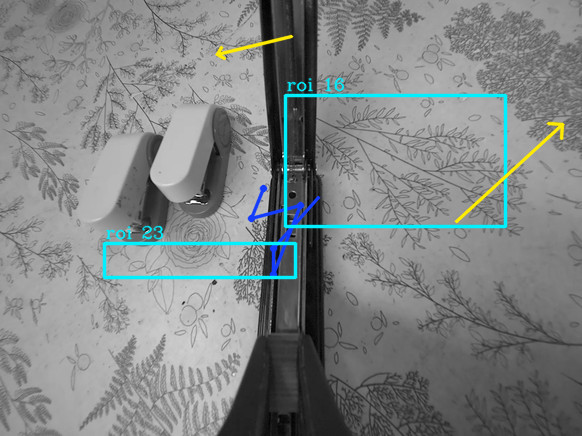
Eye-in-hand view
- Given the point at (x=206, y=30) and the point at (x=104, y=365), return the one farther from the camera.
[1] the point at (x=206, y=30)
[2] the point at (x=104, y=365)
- 1
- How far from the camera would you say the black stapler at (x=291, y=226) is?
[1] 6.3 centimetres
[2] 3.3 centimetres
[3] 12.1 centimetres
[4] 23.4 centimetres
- 3
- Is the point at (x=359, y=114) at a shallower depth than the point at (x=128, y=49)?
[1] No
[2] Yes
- 2
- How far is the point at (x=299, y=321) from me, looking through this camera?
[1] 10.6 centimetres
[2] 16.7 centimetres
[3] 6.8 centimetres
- 1
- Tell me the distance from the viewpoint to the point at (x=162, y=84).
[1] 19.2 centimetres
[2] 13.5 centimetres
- 1
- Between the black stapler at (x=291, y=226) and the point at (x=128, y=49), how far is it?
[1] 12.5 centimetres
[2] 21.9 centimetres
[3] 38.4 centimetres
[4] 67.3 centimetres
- 2
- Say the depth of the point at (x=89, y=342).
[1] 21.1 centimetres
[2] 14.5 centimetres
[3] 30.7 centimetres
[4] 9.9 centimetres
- 2
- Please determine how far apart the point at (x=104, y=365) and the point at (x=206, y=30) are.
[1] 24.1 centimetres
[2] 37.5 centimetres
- 1
